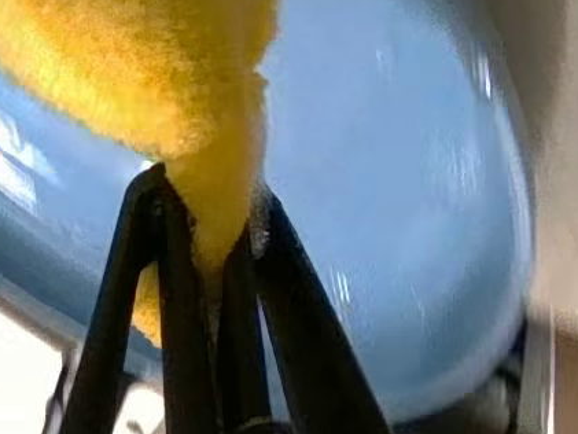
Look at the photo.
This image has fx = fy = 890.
### In this picture, how far from the camera is the spot at pixel (475, 252)?
about 17.5cm

### depth from camera for the spot at pixel (17, 342)
about 40.4cm

### What's the camera's distance to the plate seen at (400, 144)?
about 17.3cm

